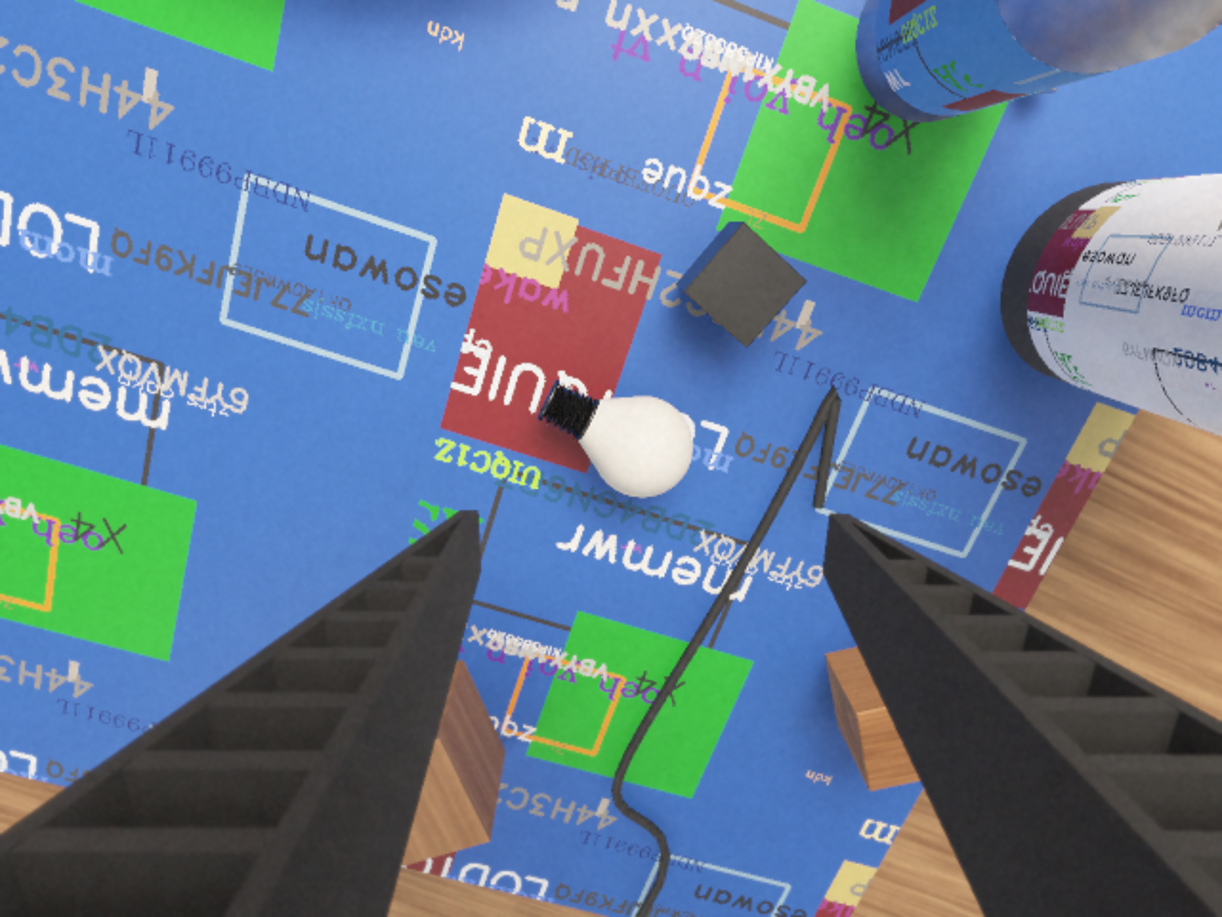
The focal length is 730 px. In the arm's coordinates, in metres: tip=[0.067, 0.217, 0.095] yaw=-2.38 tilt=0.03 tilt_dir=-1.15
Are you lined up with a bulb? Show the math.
Bulb: at (625, 438)
Where the gripper would land: (636, 443)
Gap right in the picture ≈ -0.004 m
Gap up in the picture ≈ 0.001 m
Picture right, in the arm's axes = (cos(yaw), sin(yaw)) = (cos(-2.38), sin(-2.38)) = (-0.724, -0.690)
Picture up, in the arm's axes = (-sin(yaw), cos(yaw)) = (0.690, -0.724)
Move = gap right × picture right + gap up × picture up = -0.004 × (-0.724, -0.690) + 0.001 × (0.690, -0.724) = (0.004, 0.002) m
Target = tip + move = (0.067, 0.217) + (0.004, 0.002) = (0.071, 0.219) m
Length of the move = √(0.004² + 0.002²) = 0.004 m
Lined up (within 0.02 m)? 0.004 < 0.02, so yes
